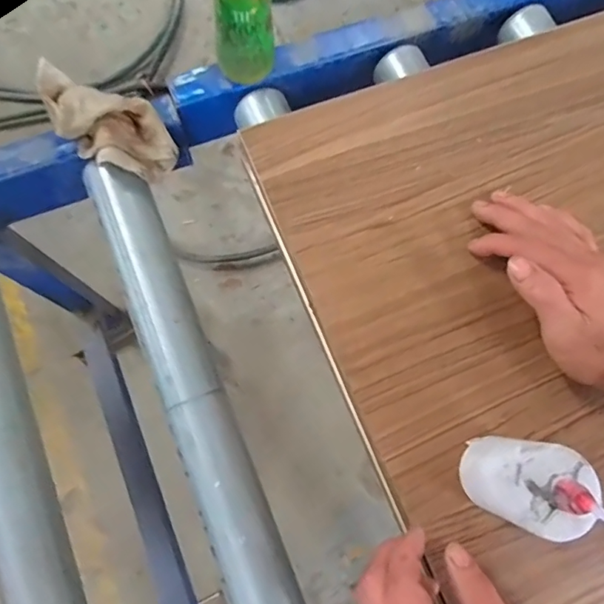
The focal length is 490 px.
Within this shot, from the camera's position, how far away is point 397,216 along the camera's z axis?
41.3cm

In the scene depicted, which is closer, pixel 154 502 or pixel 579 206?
pixel 579 206

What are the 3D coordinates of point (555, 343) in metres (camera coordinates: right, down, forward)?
(0.179, 0.029, 0.343)

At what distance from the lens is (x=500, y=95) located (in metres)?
0.46

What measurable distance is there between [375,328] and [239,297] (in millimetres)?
694

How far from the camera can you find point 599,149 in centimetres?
44.6

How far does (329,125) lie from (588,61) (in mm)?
274

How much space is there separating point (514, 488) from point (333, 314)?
17.4 centimetres

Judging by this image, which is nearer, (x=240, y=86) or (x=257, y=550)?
(x=257, y=550)

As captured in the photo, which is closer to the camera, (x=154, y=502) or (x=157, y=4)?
(x=154, y=502)

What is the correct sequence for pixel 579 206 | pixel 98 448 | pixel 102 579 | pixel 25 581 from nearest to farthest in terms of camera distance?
1. pixel 25 581
2. pixel 579 206
3. pixel 102 579
4. pixel 98 448

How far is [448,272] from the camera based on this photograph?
1.333 feet

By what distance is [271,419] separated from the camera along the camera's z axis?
98.2 cm

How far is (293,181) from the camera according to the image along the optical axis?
16.31 inches

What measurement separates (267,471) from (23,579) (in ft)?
1.97

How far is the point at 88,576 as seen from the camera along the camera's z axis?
900 millimetres

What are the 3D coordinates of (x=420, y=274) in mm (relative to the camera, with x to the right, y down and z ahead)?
(98, -23, 404)

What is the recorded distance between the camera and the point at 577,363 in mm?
343

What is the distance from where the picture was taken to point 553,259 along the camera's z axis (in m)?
0.36

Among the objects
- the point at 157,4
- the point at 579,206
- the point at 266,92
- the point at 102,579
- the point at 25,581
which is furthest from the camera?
the point at 157,4

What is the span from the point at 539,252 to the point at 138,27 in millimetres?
1219

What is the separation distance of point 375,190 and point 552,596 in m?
0.34

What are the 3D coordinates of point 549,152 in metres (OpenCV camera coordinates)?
(0.223, -0.134, 0.438)
